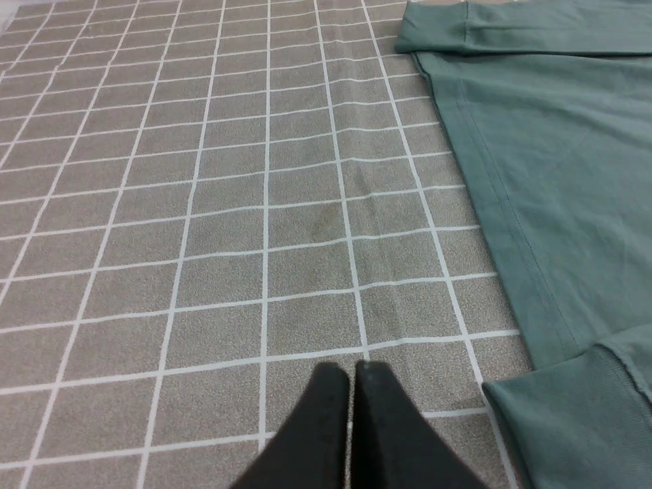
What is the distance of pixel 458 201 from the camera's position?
36.4 cm

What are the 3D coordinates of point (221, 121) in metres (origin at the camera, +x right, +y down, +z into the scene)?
(-0.079, -0.093, 0.467)

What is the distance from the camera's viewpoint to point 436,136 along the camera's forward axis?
0.42 m

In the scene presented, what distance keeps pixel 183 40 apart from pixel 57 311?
0.35 metres

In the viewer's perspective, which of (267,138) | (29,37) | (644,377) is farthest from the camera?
(29,37)

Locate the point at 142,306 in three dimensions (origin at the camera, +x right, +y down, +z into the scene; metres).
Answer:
(-0.096, 0.033, 0.324)

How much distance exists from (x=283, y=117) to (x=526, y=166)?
0.18 meters

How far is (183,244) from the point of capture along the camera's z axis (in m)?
0.36

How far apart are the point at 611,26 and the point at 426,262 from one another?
0.32m

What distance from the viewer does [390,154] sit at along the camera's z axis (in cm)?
40.9

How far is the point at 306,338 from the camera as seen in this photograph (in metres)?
0.29

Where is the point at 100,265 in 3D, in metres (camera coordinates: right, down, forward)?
(-0.128, 0.012, 0.352)

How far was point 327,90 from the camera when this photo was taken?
487mm

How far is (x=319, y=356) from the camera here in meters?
0.29

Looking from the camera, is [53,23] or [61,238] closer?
[61,238]

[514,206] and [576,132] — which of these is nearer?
[514,206]

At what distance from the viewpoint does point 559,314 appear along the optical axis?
0.948ft

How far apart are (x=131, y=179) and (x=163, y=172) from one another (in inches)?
0.84

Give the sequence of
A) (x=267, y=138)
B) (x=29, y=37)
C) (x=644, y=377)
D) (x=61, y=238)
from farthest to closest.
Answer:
(x=29, y=37)
(x=267, y=138)
(x=61, y=238)
(x=644, y=377)

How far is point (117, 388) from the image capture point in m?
0.28

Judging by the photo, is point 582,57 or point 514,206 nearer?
point 514,206

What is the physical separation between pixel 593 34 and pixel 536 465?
392 mm

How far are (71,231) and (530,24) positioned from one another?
396mm
